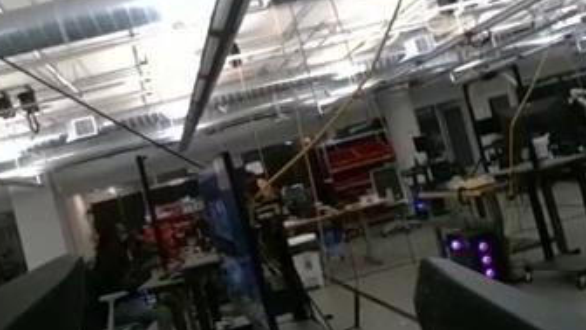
distance camera to point (63, 233) (meters): 5.06
point (192, 292) distance from lens (meters): 3.52
Euclidean distance point (337, 89) to point (93, 165) (meters): 2.45
nearer the camera, point (93, 165) or point (395, 255): point (93, 165)
